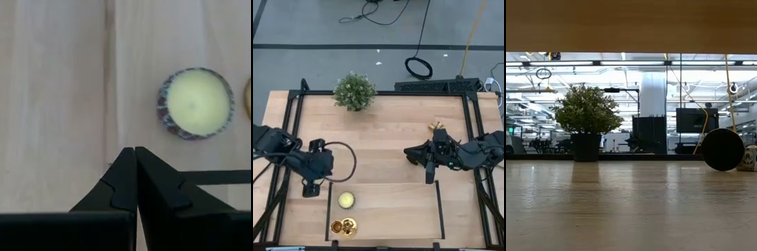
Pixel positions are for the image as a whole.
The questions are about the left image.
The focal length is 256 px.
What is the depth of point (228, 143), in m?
0.241
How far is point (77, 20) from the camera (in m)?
0.404
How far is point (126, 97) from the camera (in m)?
0.242
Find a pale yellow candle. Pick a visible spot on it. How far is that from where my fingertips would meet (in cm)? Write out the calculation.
Where the fingertips would meet: pixel (131, 156), depth ≈ 11.0 cm
Pale yellow candle: pixel (196, 104), depth ≈ 21.0 cm
Forward = object depth - fingertip depth = 21.0 - 11.0 = 10.0 cm
Right of the fingertips ≈ 6.3 cm
Down from the fingertips ≈ -2.5 cm
Distance = √(forward² + right² + down²) = √(10.0² + 6.3² + (-2.5)²) = 12.1 cm
